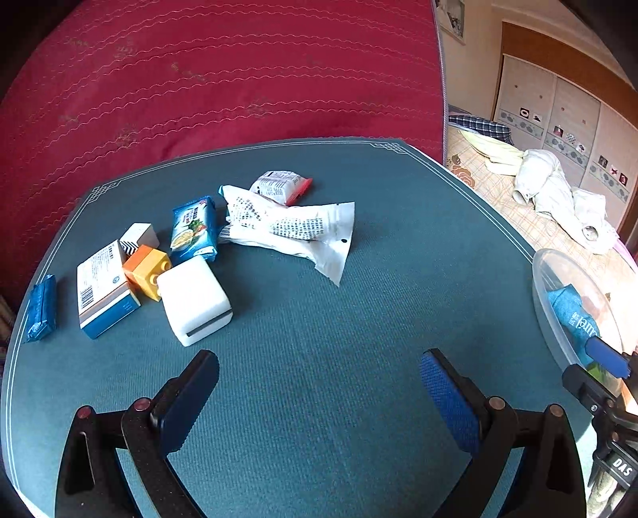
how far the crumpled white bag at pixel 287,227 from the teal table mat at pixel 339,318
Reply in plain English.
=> Best guess: 8.5 centimeters.
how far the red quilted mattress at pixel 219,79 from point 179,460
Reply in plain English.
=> Best guess: 64.9 centimeters.
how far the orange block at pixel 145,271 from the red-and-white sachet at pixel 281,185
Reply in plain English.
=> Best guess: 17.9 centimeters.
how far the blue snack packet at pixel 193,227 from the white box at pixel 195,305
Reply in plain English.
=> Best guess: 9.8 centimeters.
